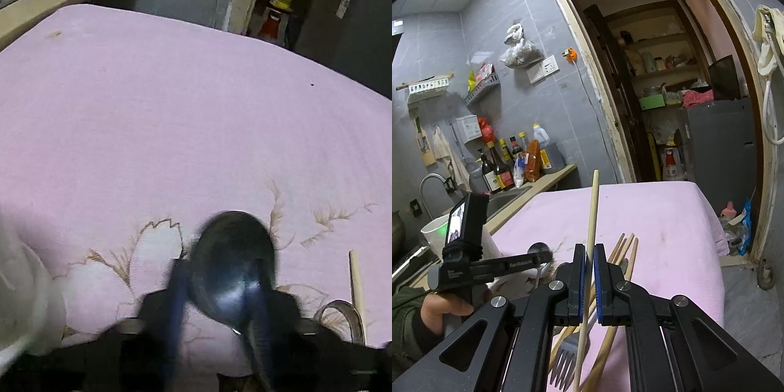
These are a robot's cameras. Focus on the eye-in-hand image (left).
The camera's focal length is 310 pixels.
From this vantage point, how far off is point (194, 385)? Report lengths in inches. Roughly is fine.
Approx. 4 in.
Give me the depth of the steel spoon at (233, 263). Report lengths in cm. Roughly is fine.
Approx. 11 cm.
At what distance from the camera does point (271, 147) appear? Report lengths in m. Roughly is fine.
Approx. 0.19 m.
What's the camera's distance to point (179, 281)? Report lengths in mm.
Approx. 111 mm.
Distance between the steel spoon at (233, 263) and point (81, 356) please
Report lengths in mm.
Approx. 64 mm.
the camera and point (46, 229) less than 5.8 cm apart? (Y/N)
N.
